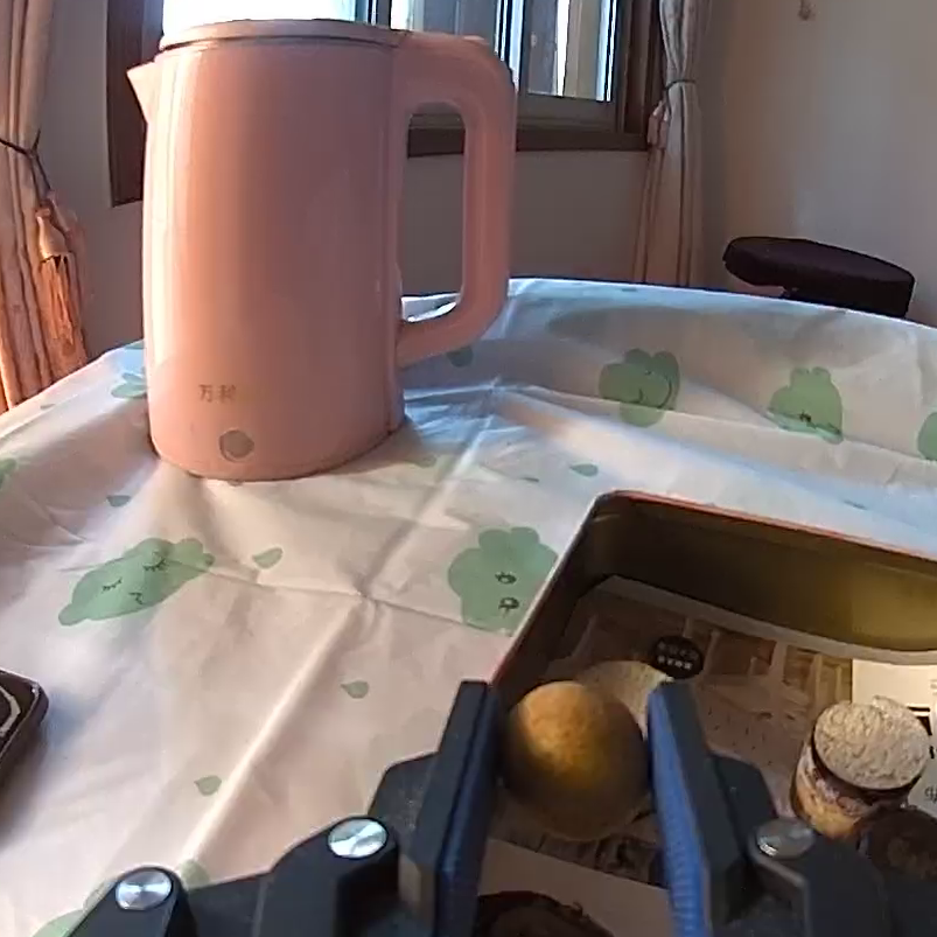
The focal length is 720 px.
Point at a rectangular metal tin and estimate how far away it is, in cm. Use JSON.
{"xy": [797, 560], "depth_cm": 22.9}
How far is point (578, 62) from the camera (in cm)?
187.4
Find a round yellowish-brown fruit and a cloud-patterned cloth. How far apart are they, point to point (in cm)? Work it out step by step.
Round yellowish-brown fruit: pixel (572, 759), depth ≈ 10.6 cm
Cloud-patterned cloth: pixel (313, 566), depth ≈ 26.1 cm
Difference in the image plane ≈ 10.1 cm
Depth difference = 26.1 - 10.6 = 15.5 cm
Distance = sqrt(difference in the image plane^2 + depth difference^2) = sqrt(10.1^2 + 15.5^2) = 18.5 cm
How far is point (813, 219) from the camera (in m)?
2.280
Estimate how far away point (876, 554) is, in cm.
21.8
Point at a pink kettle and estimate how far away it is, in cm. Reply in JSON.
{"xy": [313, 251], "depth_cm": 28.5}
